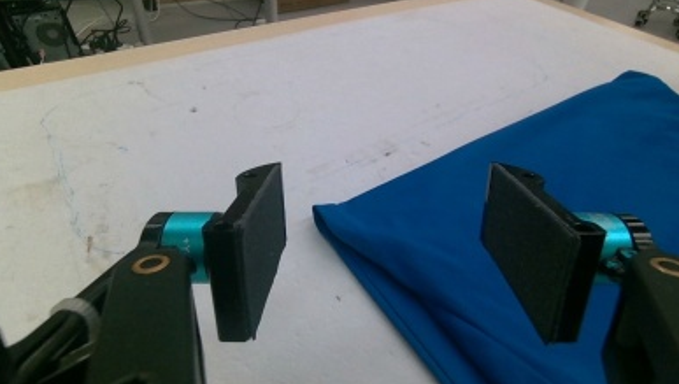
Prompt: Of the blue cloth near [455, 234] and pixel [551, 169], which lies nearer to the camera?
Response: blue cloth near [455, 234]

